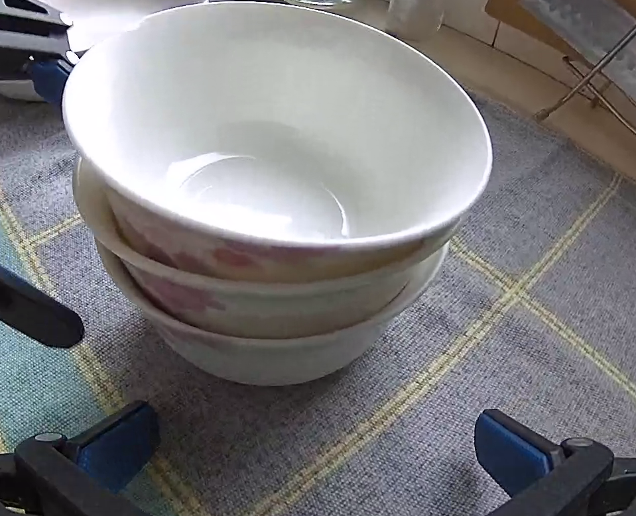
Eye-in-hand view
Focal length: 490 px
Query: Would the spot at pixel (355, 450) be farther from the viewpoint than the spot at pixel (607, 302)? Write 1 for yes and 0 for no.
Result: 0
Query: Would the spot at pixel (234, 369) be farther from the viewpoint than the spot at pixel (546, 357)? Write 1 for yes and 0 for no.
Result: 0
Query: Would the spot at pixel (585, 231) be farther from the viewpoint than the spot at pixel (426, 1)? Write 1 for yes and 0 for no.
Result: 0
